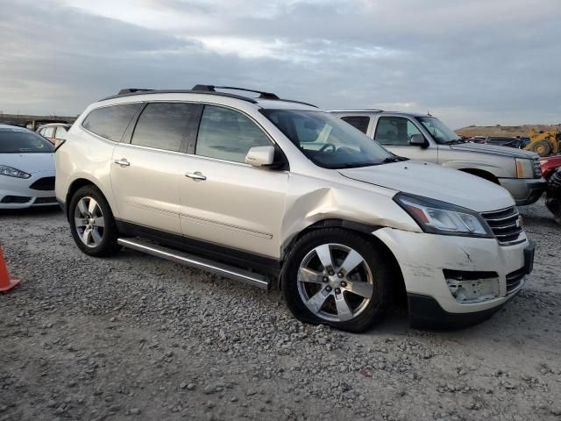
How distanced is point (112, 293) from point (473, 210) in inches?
122

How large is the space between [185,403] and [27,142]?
7.66 m

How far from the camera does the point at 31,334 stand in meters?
3.47

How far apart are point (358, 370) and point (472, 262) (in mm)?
1046

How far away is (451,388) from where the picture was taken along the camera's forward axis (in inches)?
116

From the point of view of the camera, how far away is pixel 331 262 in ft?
11.6

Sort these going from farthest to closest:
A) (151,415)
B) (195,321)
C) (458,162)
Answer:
1. (458,162)
2. (195,321)
3. (151,415)

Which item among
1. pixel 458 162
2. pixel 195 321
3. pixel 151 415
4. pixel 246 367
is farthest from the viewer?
pixel 458 162

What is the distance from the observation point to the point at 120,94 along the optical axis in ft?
17.7

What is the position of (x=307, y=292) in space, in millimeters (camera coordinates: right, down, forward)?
(208, 637, 3734)

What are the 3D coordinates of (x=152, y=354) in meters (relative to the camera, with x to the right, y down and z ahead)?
(-0.86, 0.97, 3.23)

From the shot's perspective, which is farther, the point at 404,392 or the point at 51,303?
the point at 51,303

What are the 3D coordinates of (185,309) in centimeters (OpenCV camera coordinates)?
(-80, 82, 402)

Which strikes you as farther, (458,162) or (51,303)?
(458,162)

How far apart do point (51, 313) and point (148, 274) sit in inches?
44.8

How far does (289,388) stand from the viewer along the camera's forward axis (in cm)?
290

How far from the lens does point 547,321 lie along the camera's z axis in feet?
12.9

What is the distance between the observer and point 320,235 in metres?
3.58

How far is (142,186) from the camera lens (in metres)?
4.65

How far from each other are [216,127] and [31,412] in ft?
8.74

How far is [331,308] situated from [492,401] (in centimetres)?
127

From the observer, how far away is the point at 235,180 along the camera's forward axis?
4.00 m

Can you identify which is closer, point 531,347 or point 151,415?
point 151,415
